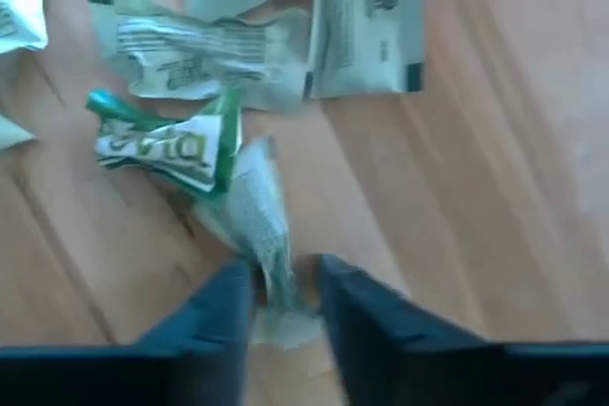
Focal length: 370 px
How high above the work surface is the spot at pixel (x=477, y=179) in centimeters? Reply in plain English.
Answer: Its height is 0.0 centimetres.
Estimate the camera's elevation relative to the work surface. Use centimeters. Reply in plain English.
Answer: The camera is at 10.9 centimetres.
